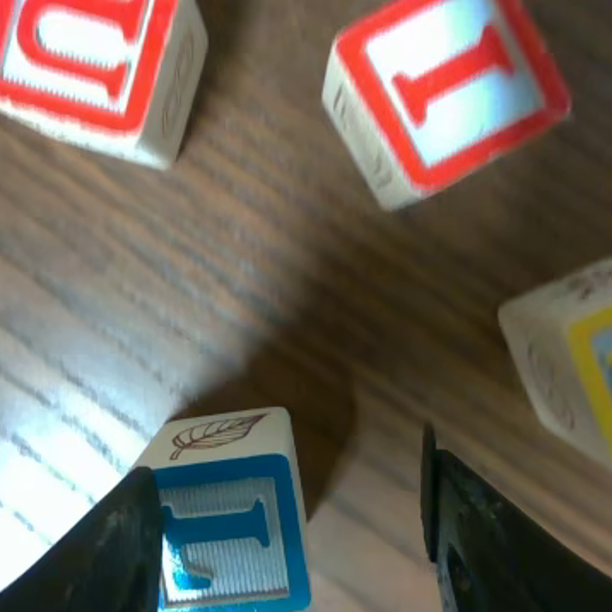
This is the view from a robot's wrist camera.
Quick one: lateral offset from the jaws to the white cube @ (221, 457)? [centimeters]
=> 0.9 cm to the left, roughly.
How deep is the white cube @ (221, 457) relative to the fingertips, in the gripper's pointing direction? [centimeters]
=> The white cube @ (221, 457): 0.6 cm.
Which way is the red-lettered cube @ (445, 91), left or right of the gripper jaws?
=> My answer: right.
Give me the range from the camera to the red-lettered cube @ (445, 91). [centimeters]
=> It's 9.1 cm away.
